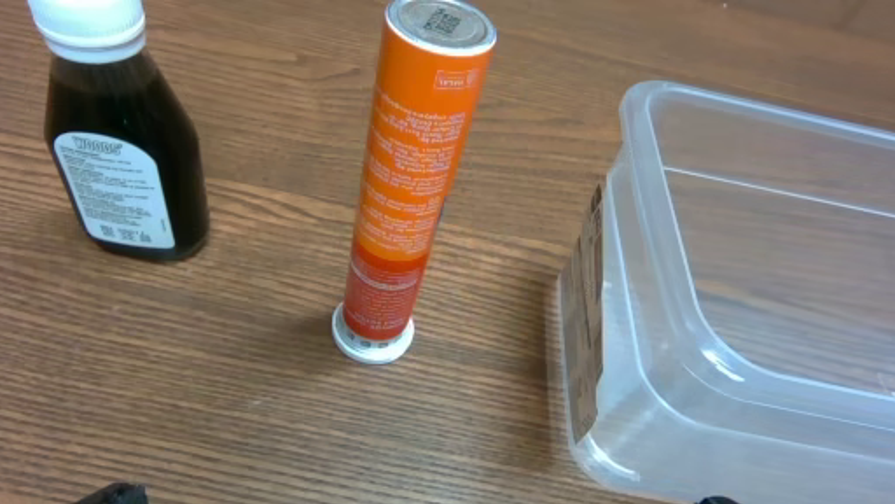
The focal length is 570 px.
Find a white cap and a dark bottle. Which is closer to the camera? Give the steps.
White cap: at (91, 28), depth ≈ 16.3 cm
Dark bottle: at (123, 139), depth ≈ 19.0 cm
Depths: 16.3 < 19.0
Closer to the camera: white cap
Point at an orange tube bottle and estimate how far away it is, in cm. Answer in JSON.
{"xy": [437, 34], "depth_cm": 13.1}
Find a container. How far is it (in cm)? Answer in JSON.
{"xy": [768, 280], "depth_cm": 31.2}
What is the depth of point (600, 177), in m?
0.338
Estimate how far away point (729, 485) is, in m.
0.202
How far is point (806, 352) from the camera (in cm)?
28.5
